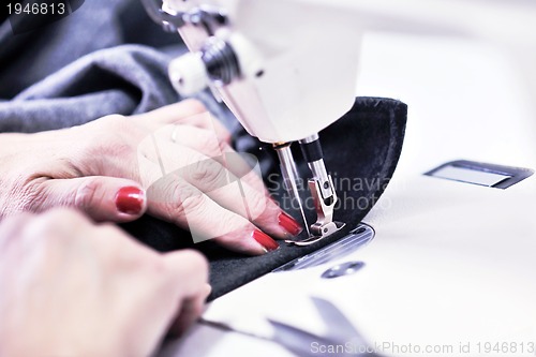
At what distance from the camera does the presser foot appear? 45.8 cm
